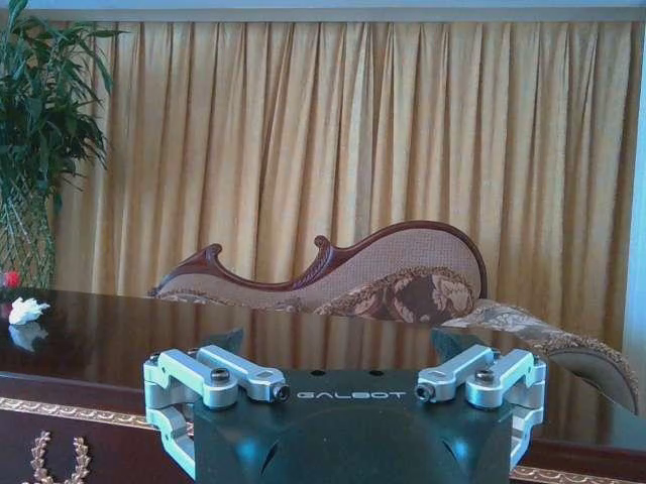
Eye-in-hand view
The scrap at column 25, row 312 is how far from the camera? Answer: 59 cm
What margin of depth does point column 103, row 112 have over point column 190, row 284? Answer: 70 cm
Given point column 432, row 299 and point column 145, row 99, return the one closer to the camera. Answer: Point column 432, row 299
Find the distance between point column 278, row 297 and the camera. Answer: 192 cm
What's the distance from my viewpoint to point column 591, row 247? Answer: 238 cm
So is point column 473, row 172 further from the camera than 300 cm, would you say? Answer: No
